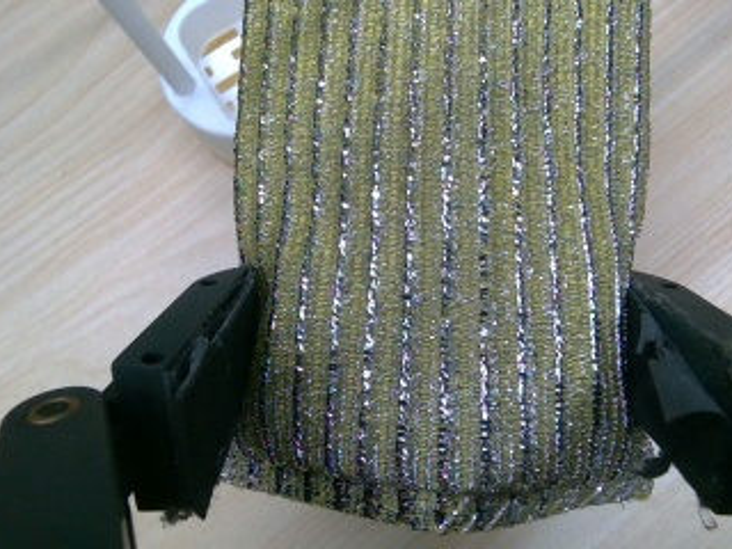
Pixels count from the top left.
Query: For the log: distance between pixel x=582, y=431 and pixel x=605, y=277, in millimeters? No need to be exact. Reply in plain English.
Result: My estimate is 26 mm.
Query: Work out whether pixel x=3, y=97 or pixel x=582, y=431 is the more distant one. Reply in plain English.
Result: Pixel x=3, y=97, I'd say.
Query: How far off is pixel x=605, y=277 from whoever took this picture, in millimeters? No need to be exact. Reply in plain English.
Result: I'd say 83 mm.
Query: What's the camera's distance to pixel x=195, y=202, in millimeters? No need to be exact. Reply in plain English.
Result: Depth: 181 mm.
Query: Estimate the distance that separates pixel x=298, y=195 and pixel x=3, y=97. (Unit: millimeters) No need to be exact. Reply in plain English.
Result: Around 187 mm.
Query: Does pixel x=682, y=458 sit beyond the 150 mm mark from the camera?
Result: Nope
